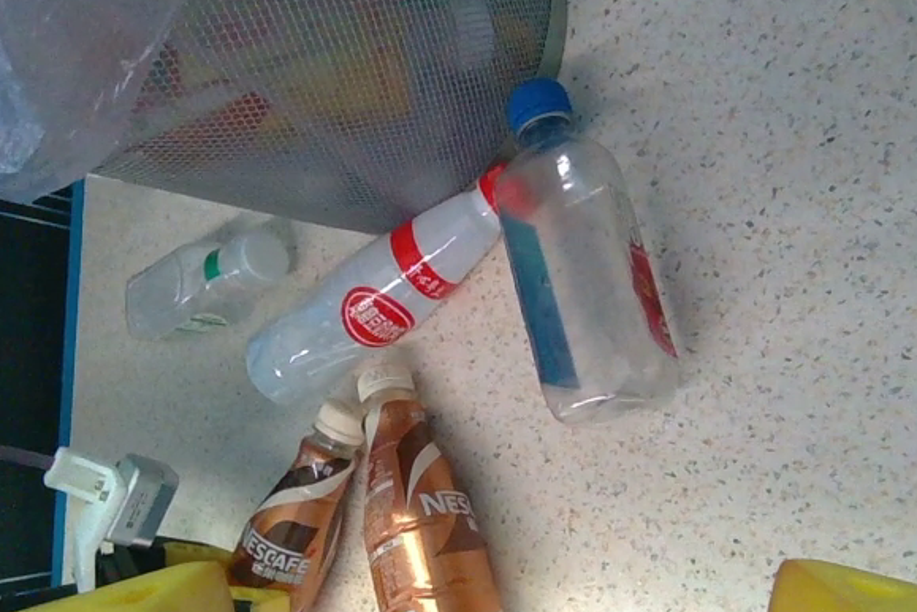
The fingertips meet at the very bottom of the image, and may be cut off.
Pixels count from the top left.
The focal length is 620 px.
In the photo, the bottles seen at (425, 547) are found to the left of the gripper.
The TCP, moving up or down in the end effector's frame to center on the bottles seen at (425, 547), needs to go 13.7cm down.
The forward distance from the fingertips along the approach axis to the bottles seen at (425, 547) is 15.8cm.
